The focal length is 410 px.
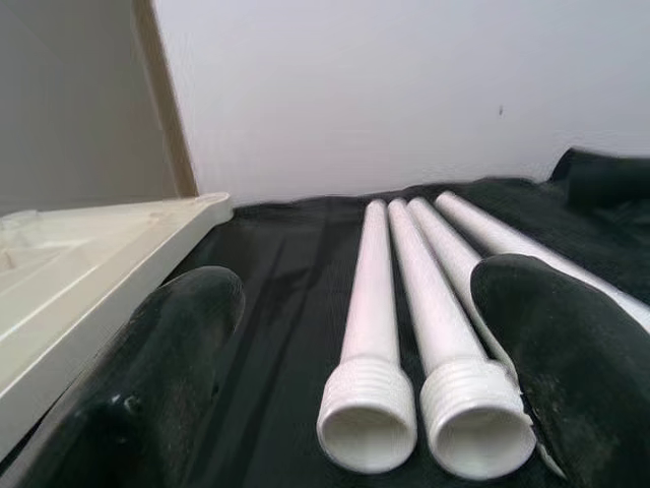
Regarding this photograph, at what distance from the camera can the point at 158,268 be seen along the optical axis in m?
0.386

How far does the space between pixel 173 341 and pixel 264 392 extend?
7.83 inches

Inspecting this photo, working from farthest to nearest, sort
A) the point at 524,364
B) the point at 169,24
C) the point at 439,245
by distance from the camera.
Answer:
the point at 169,24 > the point at 439,245 > the point at 524,364

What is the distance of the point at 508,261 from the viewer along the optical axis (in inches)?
3.57

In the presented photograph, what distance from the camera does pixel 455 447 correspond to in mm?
174

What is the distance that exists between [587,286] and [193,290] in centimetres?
7.4

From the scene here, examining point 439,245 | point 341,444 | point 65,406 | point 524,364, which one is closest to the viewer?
point 65,406

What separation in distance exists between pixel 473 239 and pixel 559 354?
381 millimetres

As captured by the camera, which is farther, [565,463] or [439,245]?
[439,245]

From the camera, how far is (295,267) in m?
0.430

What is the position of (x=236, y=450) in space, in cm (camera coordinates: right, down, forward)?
(-4.5, 10.8, 20.9)

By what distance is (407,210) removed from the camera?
0.500 m

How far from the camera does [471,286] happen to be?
4.15 inches

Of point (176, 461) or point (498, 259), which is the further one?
point (498, 259)

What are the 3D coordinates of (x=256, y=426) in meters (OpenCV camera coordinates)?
(-0.037, 0.102, 0.223)

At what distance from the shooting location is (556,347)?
0.230 feet

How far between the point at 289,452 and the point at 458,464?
8.1 cm

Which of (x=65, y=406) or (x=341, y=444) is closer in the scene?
(x=65, y=406)

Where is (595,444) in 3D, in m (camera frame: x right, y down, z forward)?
(0.043, 0.032, 0.065)

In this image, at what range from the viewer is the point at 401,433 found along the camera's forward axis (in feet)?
0.609

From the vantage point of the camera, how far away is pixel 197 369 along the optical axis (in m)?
0.073

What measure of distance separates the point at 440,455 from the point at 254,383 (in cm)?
12.9
